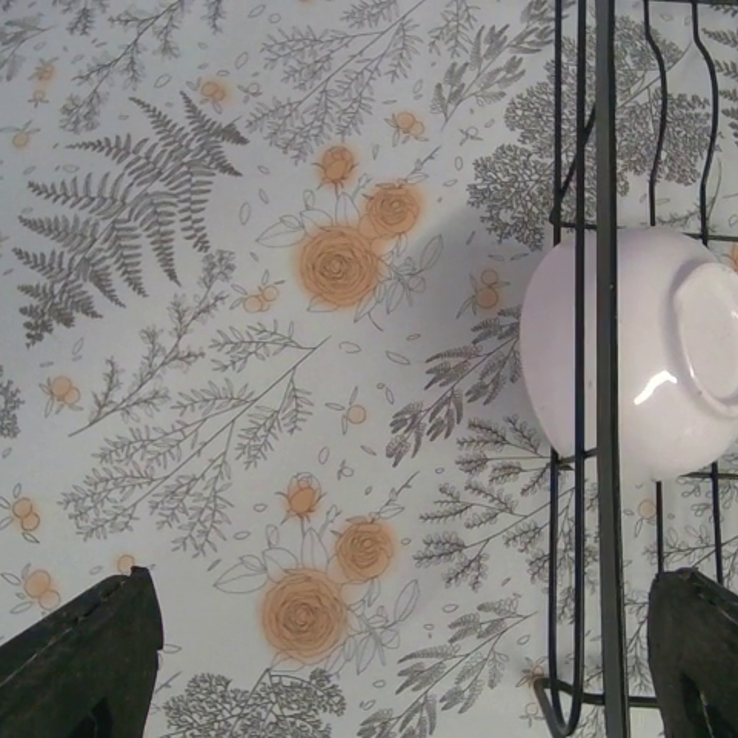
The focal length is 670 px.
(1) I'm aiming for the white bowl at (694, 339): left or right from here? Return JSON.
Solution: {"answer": "right"}
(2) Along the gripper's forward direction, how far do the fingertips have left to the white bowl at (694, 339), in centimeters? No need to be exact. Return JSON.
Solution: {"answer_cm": 15}
